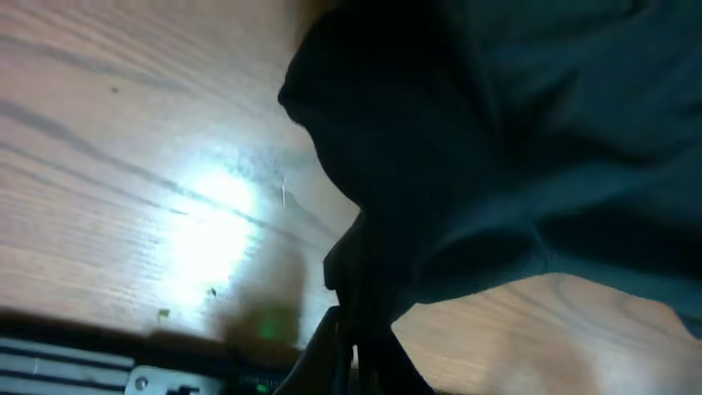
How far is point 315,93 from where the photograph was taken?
23.5cm

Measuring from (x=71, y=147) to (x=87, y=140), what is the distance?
11mm

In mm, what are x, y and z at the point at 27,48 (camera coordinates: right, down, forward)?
(-198, -91, 215)

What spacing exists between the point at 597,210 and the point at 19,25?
1.477 ft

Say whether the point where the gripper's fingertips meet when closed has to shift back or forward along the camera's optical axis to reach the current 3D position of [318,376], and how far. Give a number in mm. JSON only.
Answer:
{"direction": "back", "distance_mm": 36}

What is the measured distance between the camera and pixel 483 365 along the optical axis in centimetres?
37.5

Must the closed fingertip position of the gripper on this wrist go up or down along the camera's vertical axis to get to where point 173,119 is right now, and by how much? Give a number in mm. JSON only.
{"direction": "up", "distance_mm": 88}

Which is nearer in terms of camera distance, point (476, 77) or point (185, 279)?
point (476, 77)

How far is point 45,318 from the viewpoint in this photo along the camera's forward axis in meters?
0.27

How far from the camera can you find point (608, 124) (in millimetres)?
289

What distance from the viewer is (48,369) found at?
0.26 metres

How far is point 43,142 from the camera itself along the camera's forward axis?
232 millimetres

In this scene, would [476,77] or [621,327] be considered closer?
[476,77]

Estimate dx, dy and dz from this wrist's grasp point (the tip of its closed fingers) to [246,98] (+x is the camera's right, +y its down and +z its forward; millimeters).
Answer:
(-74, -103, 152)

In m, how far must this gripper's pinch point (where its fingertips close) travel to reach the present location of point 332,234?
0.20

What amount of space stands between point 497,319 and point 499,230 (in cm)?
11.1

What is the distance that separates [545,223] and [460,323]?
0.13 meters

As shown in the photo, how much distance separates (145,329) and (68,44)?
21.4 cm

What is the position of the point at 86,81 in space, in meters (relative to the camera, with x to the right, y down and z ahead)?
(-0.171, -0.075, 0.226)

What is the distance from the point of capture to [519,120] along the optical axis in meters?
0.28

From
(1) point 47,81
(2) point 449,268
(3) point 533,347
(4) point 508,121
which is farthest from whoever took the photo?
(3) point 533,347

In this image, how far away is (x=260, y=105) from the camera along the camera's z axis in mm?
251

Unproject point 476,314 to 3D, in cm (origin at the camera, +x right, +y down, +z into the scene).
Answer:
(12.2, 11.5, 35.1)

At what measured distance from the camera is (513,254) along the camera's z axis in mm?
311

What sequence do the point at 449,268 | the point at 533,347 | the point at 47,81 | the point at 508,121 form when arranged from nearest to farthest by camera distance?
the point at 47,81 < the point at 508,121 < the point at 449,268 < the point at 533,347
